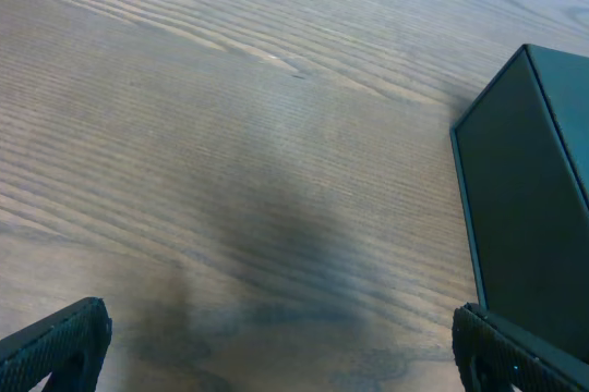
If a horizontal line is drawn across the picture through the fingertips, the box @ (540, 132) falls above it.
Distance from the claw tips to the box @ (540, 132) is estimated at 7 inches.
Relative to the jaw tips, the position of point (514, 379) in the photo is lower.
